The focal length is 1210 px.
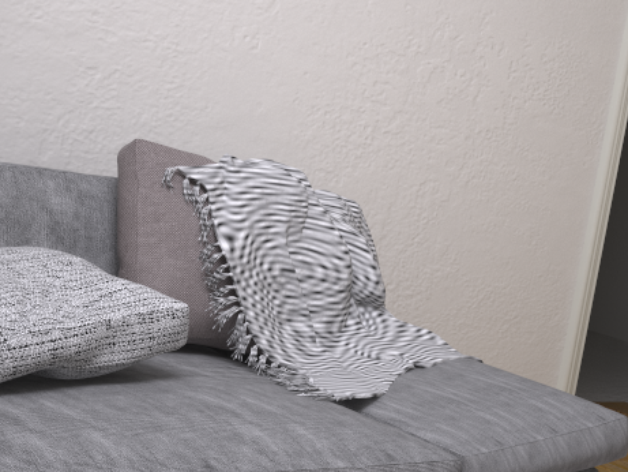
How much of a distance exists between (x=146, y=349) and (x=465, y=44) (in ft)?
5.42

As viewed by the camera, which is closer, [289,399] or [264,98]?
[289,399]

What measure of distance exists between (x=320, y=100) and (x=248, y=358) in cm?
99

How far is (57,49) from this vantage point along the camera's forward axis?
105 inches

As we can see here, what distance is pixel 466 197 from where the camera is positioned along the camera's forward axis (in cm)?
343

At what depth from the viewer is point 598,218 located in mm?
3728

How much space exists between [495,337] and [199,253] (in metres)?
1.47

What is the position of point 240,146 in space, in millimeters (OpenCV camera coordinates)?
(-175, -217, 2977)

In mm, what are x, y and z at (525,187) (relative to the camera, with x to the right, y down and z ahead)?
(627, -144, 3557)

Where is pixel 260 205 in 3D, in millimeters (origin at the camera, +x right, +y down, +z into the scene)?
(-104, -62, 2460)

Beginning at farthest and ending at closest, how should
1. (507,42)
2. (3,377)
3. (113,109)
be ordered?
(507,42) → (113,109) → (3,377)

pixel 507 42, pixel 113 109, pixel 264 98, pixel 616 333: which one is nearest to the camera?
pixel 113 109

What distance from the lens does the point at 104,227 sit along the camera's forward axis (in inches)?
95.9

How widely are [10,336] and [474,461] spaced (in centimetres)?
75

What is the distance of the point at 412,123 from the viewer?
10.7 feet

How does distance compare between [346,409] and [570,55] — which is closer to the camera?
[346,409]

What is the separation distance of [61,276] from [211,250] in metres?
0.36

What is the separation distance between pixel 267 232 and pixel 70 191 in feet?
1.25

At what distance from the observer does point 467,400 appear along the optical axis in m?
2.21

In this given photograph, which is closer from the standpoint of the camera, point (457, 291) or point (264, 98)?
point (264, 98)

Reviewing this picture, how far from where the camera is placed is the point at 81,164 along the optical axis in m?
2.76

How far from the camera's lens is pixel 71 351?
1.88 m

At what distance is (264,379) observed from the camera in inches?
87.7
